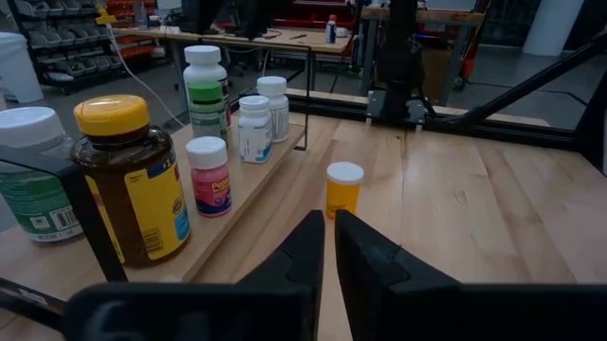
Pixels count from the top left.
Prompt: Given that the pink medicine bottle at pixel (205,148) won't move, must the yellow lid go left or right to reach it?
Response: right

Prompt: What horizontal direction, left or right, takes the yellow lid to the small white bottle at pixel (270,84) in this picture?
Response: right

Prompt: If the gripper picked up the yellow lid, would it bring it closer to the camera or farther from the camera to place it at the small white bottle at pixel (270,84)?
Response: farther

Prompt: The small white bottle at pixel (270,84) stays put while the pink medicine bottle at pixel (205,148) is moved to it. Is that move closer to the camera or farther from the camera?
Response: farther

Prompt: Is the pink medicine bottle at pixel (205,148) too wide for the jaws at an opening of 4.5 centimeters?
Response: No

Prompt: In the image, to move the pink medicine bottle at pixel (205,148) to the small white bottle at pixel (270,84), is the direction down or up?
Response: up

